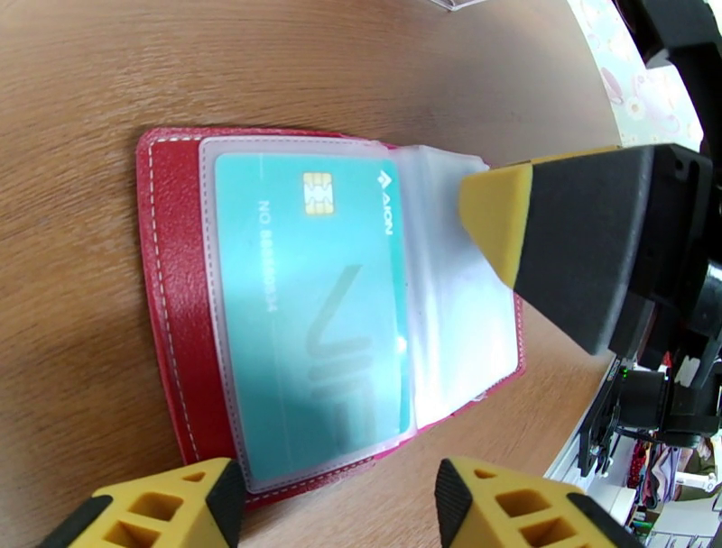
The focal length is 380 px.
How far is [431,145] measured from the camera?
13.9 centimetres

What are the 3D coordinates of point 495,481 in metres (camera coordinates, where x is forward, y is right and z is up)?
(0.071, 0.034, -0.044)

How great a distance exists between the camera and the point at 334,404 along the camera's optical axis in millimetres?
103

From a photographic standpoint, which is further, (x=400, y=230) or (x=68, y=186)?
(x=400, y=230)

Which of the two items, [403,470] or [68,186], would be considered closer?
[68,186]

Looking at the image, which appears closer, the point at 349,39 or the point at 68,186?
the point at 68,186

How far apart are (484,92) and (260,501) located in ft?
0.652

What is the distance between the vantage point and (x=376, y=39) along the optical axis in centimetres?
12.5

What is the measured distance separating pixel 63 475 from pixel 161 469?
29mm

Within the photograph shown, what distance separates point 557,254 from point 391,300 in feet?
0.167

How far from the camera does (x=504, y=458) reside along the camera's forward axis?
0.172 meters

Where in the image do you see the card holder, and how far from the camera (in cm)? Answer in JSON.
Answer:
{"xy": [171, 269], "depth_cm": 8.1}

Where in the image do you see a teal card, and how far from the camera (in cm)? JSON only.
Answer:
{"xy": [307, 315], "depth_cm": 9.8}

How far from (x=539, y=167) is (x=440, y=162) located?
0.155 feet

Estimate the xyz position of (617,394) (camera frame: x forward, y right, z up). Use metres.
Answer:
(0.287, 0.274, -0.110)

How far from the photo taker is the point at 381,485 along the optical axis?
0.404ft

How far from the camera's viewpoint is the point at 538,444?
0.197 meters

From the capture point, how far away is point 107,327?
0.076m

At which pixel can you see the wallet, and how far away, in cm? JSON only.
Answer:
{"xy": [171, 297], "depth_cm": 8.1}

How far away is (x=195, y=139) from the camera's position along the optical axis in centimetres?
8.3
